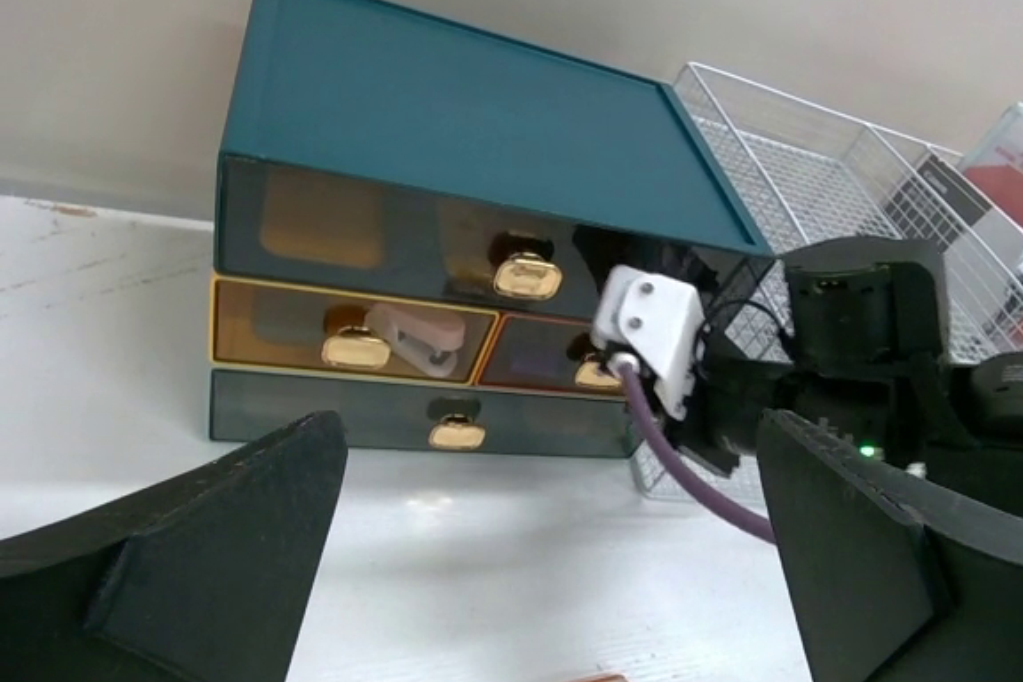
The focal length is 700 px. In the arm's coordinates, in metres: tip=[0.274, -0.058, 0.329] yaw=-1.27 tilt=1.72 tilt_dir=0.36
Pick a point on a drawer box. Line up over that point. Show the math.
Drawer box: at (466, 112)
Where the gripper would land: below the image
Offset right in the image ~ -0.031 m
Offset up in the image ~ 0.318 m
Image right, in the arm's axes = (cos(yaw), sin(yaw)) = (cos(-1.27), sin(-1.27)) = (0.296, -0.955)
Image up, in the arm's axes = (-sin(yaw), cos(yaw)) = (0.955, 0.296)
Move = offset right * image right + offset up * image up = -0.031 * (0.296, -0.955) + 0.318 * (0.955, 0.296) = (0.295, 0.124) m
Goal = tip + move = (0.274, -0.058) + (0.295, 0.124) = (0.569, 0.066) m
Length of the move = sqrt(0.295**2 + 0.124**2) = 0.320 m
Lined up already (within 0.02 m)? 0.320 >= 0.02, so no
